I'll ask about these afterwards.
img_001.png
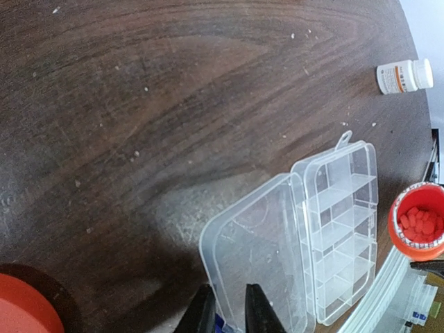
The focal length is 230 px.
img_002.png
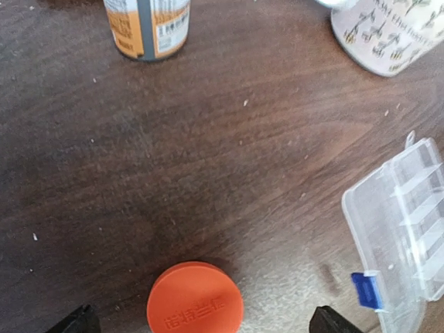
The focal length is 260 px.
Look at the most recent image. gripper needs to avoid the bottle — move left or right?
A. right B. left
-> A
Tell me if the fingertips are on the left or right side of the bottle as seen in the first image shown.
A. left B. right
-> A
